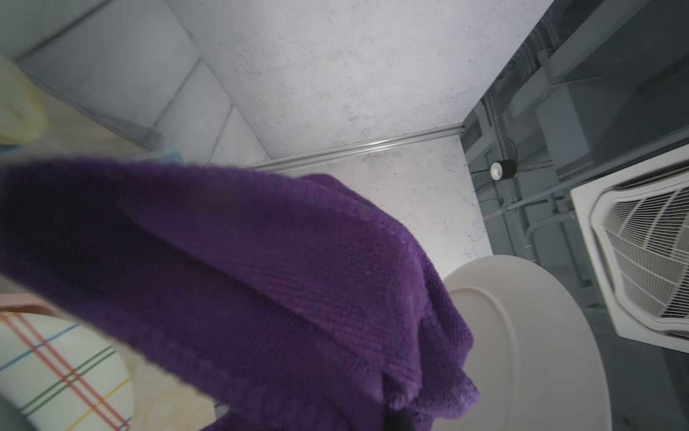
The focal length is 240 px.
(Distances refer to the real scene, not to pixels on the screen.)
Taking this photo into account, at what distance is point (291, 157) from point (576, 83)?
71.46 inches

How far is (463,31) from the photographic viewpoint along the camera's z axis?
1.567ft

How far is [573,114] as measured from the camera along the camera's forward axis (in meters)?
1.456

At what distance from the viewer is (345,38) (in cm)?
45.3

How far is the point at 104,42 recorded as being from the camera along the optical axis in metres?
0.374

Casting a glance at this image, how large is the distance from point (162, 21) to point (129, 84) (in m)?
0.146

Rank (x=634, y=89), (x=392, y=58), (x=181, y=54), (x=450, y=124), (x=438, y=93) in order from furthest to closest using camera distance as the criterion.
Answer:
(x=634, y=89) > (x=450, y=124) > (x=438, y=93) > (x=392, y=58) > (x=181, y=54)

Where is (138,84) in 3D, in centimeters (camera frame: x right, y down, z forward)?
(-40.0, -24.7, 45.4)

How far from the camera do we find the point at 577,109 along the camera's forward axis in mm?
1447

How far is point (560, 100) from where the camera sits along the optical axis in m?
1.524

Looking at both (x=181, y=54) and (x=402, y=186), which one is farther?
(x=402, y=186)

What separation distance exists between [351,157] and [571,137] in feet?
5.054

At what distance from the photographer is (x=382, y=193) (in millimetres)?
814

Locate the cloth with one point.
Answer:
[260,280]

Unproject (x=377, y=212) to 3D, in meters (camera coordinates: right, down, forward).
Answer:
(0.009, -0.004, 0.082)

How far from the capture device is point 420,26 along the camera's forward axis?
0.455 meters

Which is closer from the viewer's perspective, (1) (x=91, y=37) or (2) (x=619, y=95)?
(1) (x=91, y=37)

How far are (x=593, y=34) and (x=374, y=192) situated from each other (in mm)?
1556
